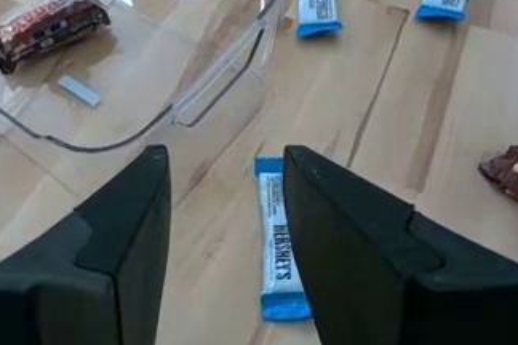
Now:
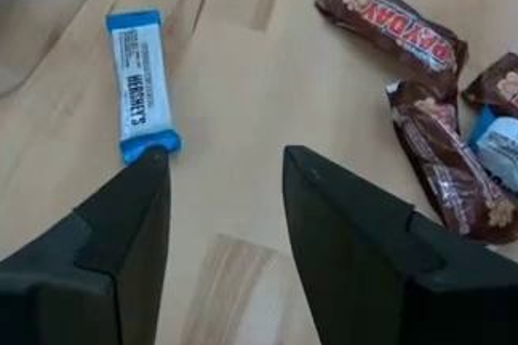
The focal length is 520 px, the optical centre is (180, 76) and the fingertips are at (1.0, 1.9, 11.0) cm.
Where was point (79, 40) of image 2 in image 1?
[224, 179]
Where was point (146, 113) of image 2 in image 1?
[291, 268]
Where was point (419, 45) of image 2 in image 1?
out of view
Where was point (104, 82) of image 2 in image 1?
[248, 227]
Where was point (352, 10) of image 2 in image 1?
out of view
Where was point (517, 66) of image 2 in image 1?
out of view
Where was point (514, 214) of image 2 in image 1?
out of view
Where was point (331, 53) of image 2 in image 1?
[500, 227]
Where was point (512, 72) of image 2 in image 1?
out of view
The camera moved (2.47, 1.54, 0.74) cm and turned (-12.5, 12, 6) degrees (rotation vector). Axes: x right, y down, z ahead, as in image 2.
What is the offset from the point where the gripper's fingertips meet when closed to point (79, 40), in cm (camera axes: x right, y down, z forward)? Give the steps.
In image 1: (224, 179)
Lens distortion: small
Corrected for the turn = (224, 179) rotated by (12.5, -12, -6) degrees = (119, 65)
Parallax in x = 119 - 79 = 40 px
Pixels from centre = 119 - 180 = -61 px
Depth = (focal length * move right - pixels from centre * move ahead) / parallax = (520 * 2.47 - (-61) * 0.74) / 40 = (1284.4 - (-45.14)) / 40 = 1329.54 / 40 = 33.2 cm
Right of the camera = (x - centre x) * depth / focal length = (79 - 180) * 33.2 / 520 = -6.4 cm
Down from the camera = (y - centre y) * depth / focal length = (40 - 76) * 33.2 / 520 = -2.3 cm
Offset = (right, down, depth) - fingertips = (-6.4, -2.3, 33.2) - (1.0, 1.9, 11.0) = (-7.4, -4.2, 22.2) cm
Between the fingers? no
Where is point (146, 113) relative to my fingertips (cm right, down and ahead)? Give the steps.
In image 1: (291, 268)
Lens distortion: small
Corrected for the turn = (291, 268) rotated by (12.5, -12, -6) degrees = (190, 138)
Parallax in x = 190 - 146 = 44 px
Pixels from centre = 190 - 180 = 10 px
Depth = (focal length * move right - pixels from centre * move ahead) / parallax = (520 * 2.47 - 10 * 0.74) / 44 = (1284.4 - 7.4) / 44 = 1277 / 44 = 29.0 cm
Right of the camera = (x - centre x) * depth / focal length = (146 - 180) * 29.0 / 520 = -1.9 cm
Down from the camera = (y - centre y) * depth / focal length = (113 - 76) * 29.0 / 520 = 2.1 cm
Offset = (right, down, depth) - fingertips = (-1.9, 2.1, 29.0) - (1.0, 1.9, 11.0) = (-2.9, 0.2, 18.0) cm
Between the fingers? no
